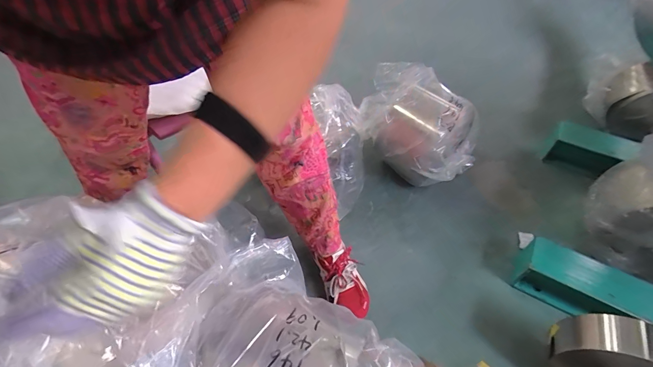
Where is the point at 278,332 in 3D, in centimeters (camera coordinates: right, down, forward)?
(-5.8, 18.0, 39.2)

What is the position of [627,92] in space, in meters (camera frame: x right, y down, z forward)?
(0.860, -0.260, 0.926)

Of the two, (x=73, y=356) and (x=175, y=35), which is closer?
(x=73, y=356)

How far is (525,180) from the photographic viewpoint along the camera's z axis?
0.98 meters

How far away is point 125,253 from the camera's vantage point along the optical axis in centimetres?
23.2

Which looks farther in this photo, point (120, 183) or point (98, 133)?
point (120, 183)

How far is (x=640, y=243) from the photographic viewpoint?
28.06 inches

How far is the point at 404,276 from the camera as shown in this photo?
33.25 inches

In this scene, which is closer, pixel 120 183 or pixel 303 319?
pixel 303 319

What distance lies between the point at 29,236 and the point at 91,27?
0.37 m

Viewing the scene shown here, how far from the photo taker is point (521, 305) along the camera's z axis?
0.78 metres

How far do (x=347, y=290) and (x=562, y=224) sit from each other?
62.0 cm

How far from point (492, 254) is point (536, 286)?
118 millimetres

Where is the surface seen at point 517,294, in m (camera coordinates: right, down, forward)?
(0.467, 0.272, 0.794)

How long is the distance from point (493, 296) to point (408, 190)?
1.154 feet

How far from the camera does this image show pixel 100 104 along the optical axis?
1.893 feet

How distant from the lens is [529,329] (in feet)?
2.43

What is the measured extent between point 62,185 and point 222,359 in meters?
1.84

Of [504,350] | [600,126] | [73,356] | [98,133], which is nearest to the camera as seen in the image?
[73,356]

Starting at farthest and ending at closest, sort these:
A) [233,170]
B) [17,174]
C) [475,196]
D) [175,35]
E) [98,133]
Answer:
[17,174] → [475,196] → [98,133] → [175,35] → [233,170]

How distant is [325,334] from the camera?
0.39 meters

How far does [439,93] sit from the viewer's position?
2.886ft

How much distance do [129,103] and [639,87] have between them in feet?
4.62
